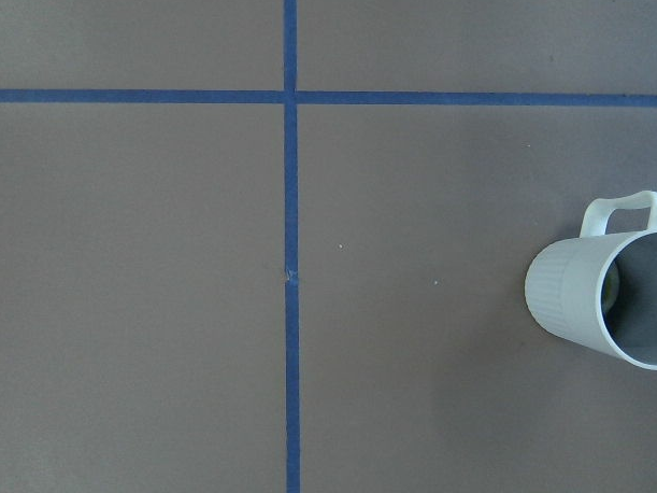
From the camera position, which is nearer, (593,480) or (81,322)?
(81,322)

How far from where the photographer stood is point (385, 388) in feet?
1.23

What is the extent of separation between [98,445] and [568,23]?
0.48m

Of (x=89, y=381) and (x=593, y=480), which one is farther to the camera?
(x=593, y=480)

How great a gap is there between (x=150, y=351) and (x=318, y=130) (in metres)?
0.20

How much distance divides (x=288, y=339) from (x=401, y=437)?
0.11 metres

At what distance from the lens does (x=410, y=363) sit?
378mm

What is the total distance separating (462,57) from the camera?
38.8 cm

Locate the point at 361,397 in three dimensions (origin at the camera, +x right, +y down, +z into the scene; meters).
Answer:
(0.025, 0.113, 0.374)

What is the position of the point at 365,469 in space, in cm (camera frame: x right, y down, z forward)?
(2.7, 16.6, 37.3)

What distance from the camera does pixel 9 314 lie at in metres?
0.35

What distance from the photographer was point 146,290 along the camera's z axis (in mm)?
363

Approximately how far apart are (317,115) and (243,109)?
0.06 m

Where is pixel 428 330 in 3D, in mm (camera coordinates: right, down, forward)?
(76, 64, 380)

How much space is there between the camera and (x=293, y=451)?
0.37 metres

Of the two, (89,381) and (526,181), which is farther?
(526,181)

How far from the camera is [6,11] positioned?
36.1 cm

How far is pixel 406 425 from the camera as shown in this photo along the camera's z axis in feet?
1.24

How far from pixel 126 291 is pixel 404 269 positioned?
0.21 meters

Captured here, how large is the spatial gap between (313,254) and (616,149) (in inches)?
9.99

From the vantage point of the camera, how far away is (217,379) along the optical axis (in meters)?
0.37
